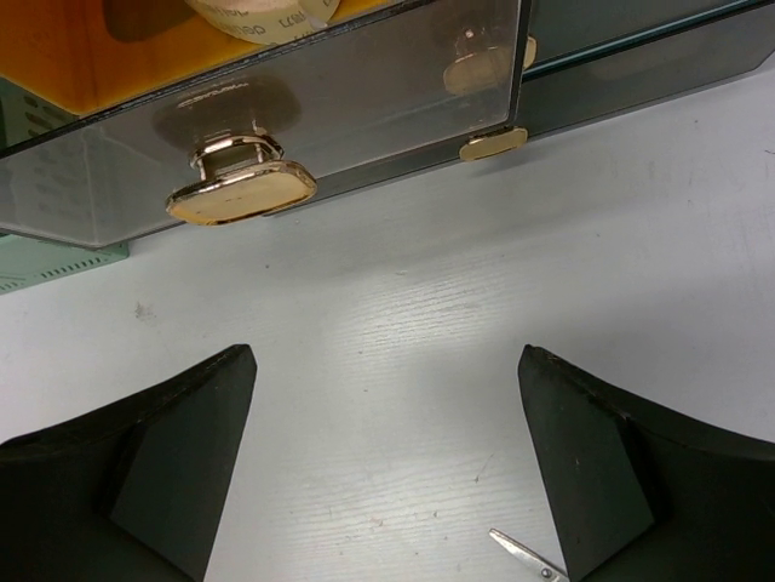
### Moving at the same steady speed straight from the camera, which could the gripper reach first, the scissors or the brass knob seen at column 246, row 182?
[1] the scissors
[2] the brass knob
2

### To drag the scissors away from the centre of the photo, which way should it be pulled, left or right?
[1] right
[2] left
1

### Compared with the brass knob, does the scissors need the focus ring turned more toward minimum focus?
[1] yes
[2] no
2

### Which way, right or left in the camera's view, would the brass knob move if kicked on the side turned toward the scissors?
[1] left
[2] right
1

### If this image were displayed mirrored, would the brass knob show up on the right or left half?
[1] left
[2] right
2

